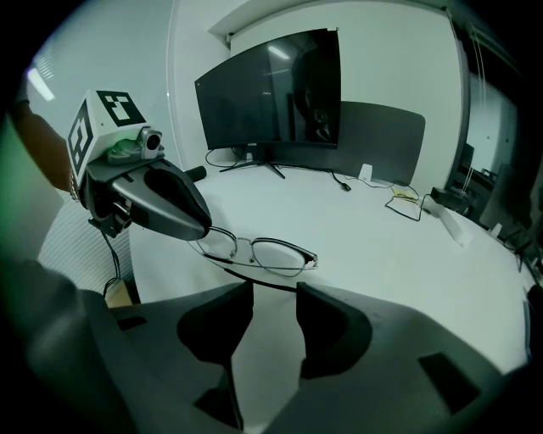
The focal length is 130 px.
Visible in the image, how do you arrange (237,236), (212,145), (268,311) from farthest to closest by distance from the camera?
1. (212,145)
2. (237,236)
3. (268,311)

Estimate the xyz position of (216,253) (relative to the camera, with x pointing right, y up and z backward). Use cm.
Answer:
(-8.4, -5.0, -17.9)

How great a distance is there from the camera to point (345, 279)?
0.133 metres

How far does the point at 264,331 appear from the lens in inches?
3.77

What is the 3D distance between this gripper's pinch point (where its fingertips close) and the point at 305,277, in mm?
59

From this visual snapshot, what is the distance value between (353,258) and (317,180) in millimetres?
307

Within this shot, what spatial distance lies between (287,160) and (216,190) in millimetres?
332

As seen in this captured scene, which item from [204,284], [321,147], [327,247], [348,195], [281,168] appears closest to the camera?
[204,284]

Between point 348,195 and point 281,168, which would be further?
point 281,168

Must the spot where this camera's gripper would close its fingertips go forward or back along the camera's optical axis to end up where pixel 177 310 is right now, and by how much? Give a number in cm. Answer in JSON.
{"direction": "back", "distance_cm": 6.7}

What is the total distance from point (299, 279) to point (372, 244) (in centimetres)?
13.2

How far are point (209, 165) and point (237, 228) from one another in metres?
0.721

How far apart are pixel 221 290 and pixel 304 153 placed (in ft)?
1.747

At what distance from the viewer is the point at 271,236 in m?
0.204

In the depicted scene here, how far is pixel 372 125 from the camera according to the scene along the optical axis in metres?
0.289

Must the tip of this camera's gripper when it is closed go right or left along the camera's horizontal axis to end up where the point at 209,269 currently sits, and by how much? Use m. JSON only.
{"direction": "left", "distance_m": 0.080}

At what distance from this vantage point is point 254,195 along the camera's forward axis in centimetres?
33.3

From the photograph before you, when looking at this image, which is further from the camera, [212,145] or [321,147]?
[212,145]

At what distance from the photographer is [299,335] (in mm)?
91

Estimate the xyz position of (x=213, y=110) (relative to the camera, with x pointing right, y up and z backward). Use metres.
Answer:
(-0.275, 0.500, -0.455)

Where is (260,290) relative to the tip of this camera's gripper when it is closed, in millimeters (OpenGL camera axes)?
(-8, -26, -25)

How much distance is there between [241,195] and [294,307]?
292mm

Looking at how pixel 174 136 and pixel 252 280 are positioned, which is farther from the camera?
pixel 174 136

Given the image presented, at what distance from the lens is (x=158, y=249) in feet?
0.607

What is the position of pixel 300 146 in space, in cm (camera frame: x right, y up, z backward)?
(9.1, 24.2, -38.6)

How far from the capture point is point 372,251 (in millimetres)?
160

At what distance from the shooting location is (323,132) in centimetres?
32.6
